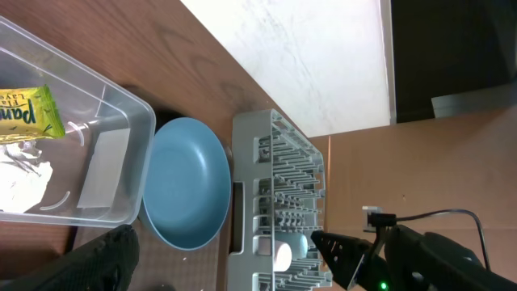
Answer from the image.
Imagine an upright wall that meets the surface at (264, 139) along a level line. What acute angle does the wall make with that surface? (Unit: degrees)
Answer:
4 deg
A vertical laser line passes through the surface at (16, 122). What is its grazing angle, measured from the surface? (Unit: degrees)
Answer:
62 deg
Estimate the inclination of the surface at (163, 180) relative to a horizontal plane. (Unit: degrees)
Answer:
1 deg
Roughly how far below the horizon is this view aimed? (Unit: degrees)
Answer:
26 deg
